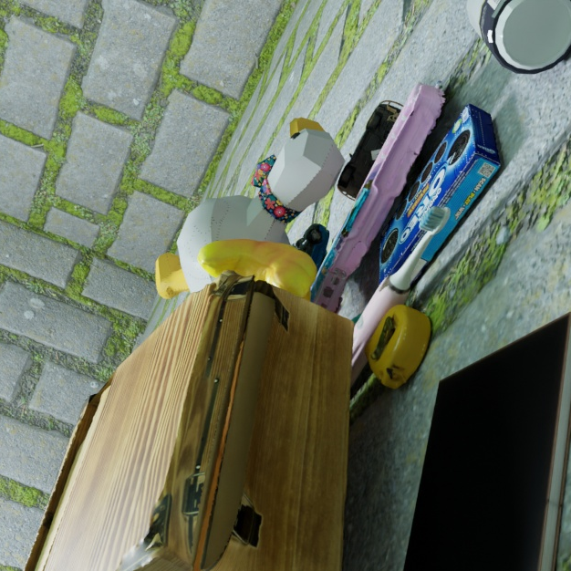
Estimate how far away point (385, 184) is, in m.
0.801
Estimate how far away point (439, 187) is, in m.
0.686
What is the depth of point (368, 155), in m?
0.886
